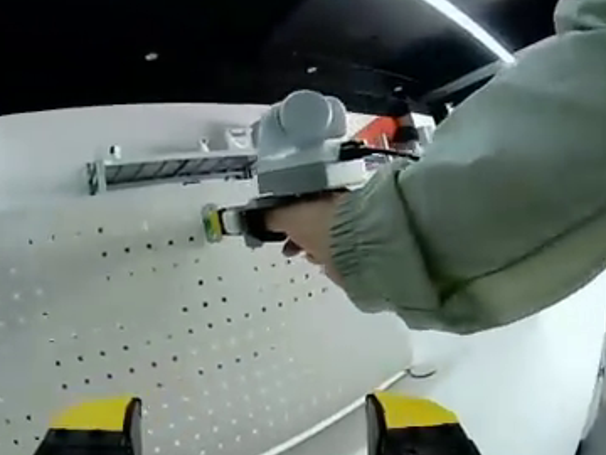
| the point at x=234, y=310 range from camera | 41.5cm |
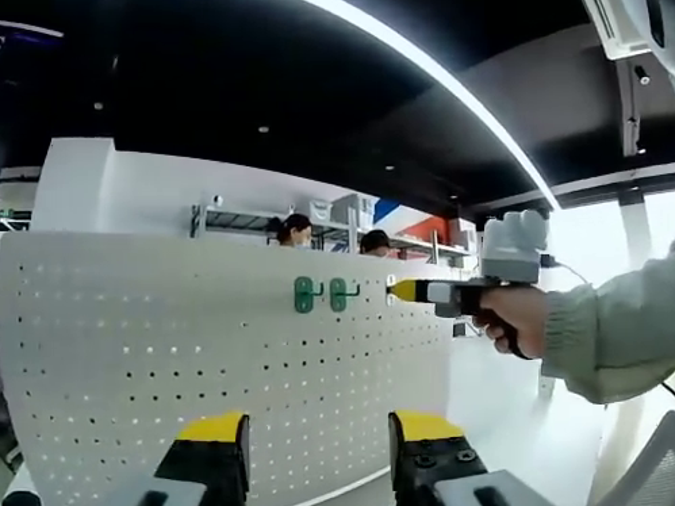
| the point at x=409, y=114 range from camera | 271.9cm |
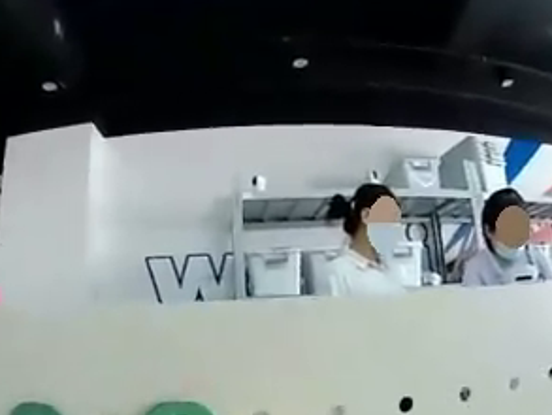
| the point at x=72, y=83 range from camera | 241.0cm |
